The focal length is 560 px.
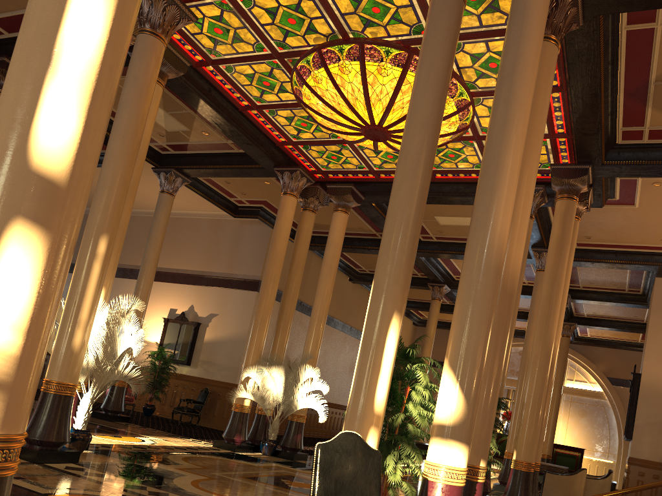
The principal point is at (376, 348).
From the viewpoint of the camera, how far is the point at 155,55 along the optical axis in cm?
706

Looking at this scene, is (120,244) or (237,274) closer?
(120,244)

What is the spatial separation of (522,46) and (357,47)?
11.1 ft

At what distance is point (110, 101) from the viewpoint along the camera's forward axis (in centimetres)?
215

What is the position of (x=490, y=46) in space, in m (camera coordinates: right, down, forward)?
(1.45, -3.94, 7.35)

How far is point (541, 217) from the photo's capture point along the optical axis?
12.3m

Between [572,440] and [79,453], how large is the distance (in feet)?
71.8

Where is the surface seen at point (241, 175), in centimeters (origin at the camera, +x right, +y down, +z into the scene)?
(-306, -388, 1261)

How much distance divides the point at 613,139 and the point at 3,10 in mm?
9655

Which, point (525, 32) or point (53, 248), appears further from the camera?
point (525, 32)

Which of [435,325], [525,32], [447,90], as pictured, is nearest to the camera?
[525,32]

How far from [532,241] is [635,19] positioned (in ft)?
23.1

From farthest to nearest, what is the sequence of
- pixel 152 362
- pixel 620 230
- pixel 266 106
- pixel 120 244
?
1. pixel 152 362
2. pixel 620 230
3. pixel 266 106
4. pixel 120 244

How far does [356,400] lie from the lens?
499cm

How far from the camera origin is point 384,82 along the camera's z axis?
314 inches

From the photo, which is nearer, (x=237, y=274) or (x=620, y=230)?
(x=620, y=230)

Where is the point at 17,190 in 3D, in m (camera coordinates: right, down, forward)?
(-1.22, -0.53, 1.91)

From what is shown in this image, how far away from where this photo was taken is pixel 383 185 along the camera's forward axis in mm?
12236

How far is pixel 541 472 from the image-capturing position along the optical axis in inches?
804

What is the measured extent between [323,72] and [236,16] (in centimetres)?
135

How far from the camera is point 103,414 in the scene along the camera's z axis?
12.4m

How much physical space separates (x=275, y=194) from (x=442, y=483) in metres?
11.4

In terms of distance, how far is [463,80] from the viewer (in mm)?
8114
